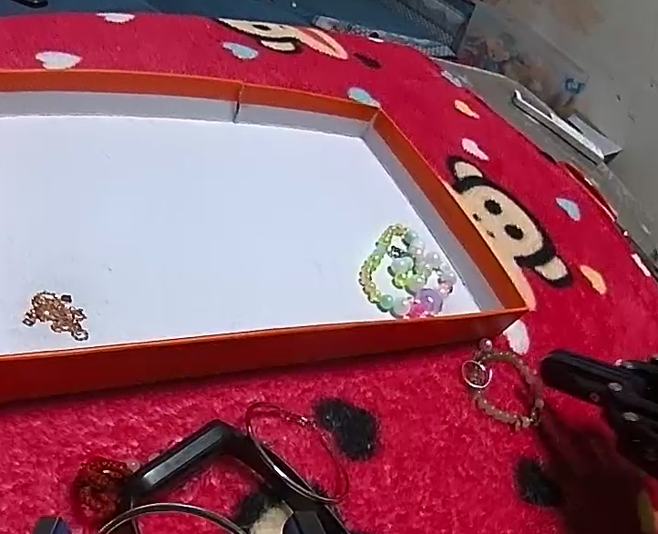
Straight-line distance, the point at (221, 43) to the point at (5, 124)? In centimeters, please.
~23.9cm

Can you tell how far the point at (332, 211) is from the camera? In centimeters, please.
~33.7cm

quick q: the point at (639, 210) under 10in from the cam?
nope

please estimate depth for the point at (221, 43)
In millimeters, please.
~459mm

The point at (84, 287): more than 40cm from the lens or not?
nope

